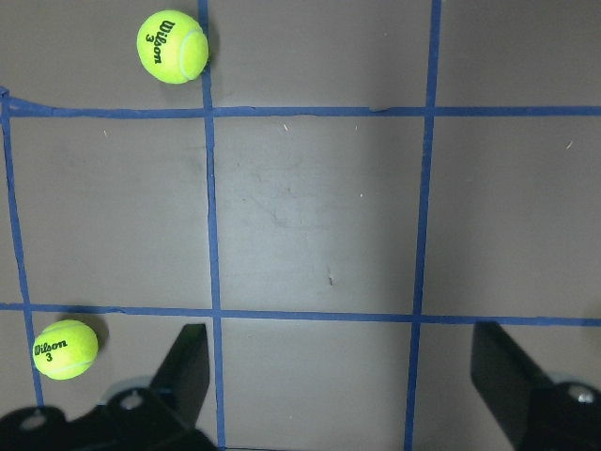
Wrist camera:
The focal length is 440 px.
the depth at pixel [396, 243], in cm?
50.0 cm.

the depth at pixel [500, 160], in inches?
18.7 in.

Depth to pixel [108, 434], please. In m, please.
0.089 m.

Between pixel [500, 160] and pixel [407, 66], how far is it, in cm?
14.2 cm.

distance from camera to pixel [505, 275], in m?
0.501 m.

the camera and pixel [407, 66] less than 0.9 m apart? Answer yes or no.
Yes.

